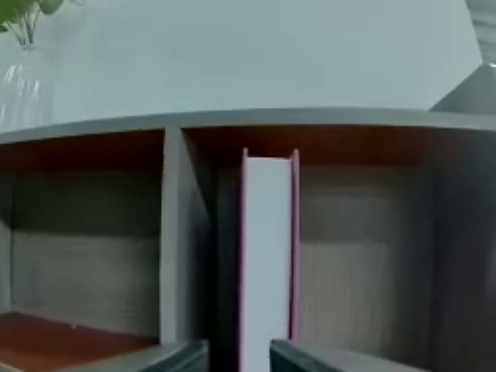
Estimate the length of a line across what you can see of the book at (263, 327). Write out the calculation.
Physical size ~ 3.3 cm
Edge pixels: (239, 327), (297, 328)
Size in the image = sqrt((297 - 239)**2 + (328 - 327)**2) = 58 px
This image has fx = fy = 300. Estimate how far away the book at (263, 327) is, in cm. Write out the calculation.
Distance = focal length * physical size / size in the image = 300 * 3.3 / 58 = 17.1 cm
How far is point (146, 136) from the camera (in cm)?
22.5
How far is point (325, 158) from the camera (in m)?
0.281
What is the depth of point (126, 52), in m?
0.372
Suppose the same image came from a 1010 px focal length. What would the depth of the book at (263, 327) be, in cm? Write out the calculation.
Distance = focal length * physical size / size in the image = 1010 * 3.3 / 58 = 57.5 cm
